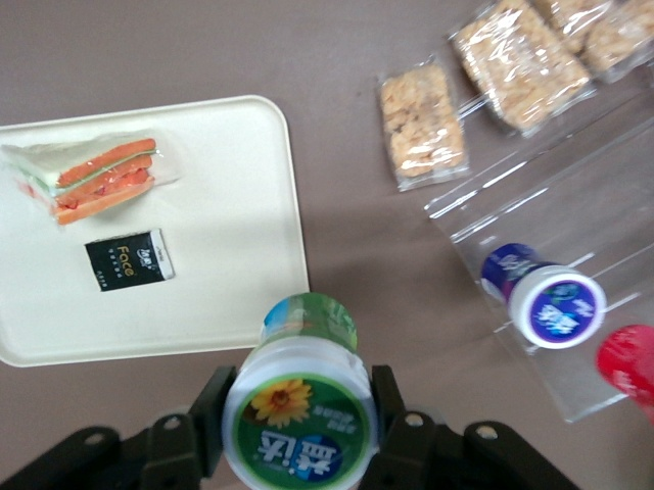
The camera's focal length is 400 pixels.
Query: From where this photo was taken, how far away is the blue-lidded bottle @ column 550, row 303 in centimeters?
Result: 25.3
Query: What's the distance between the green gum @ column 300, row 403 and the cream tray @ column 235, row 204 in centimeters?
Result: 31.3
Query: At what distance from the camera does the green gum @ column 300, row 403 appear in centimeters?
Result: 13.0
